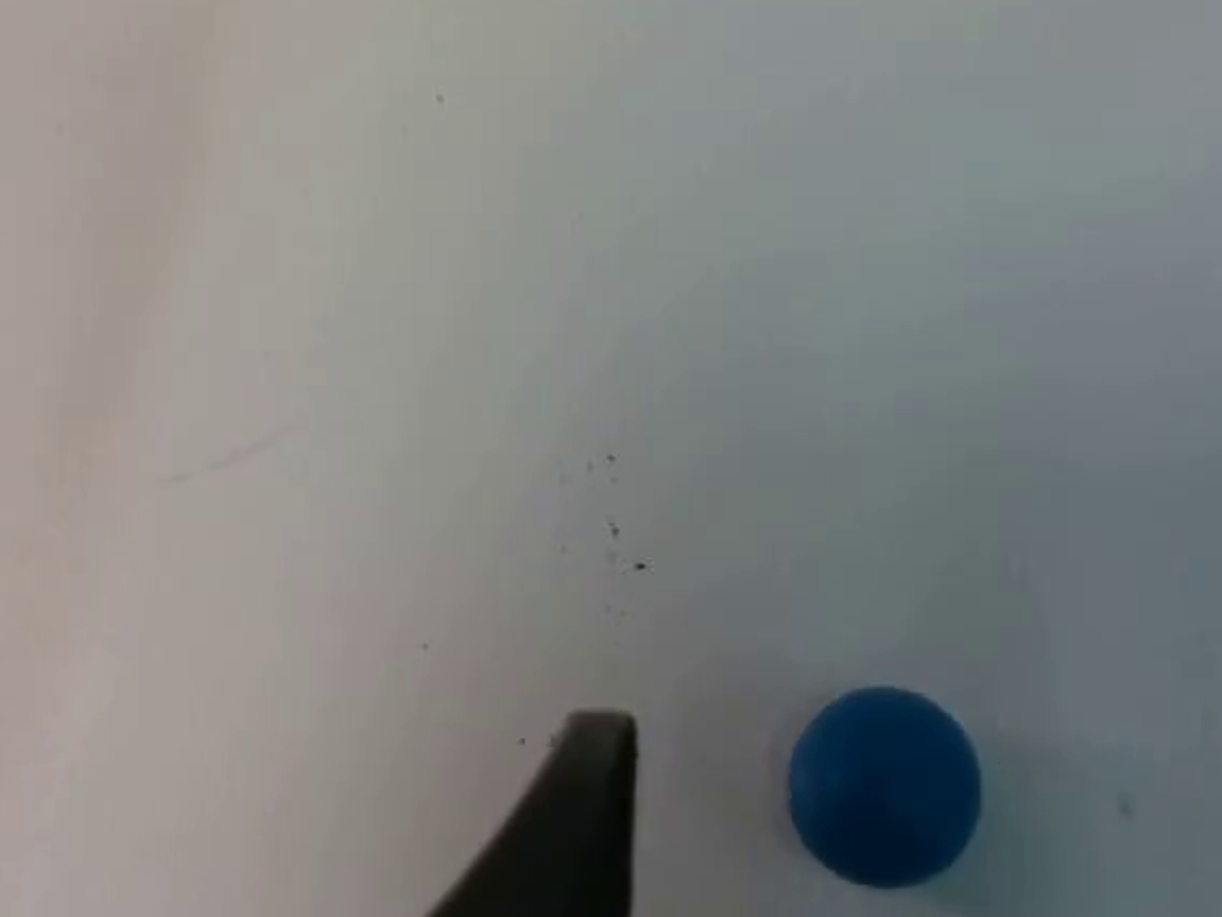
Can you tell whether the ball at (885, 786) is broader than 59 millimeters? No.
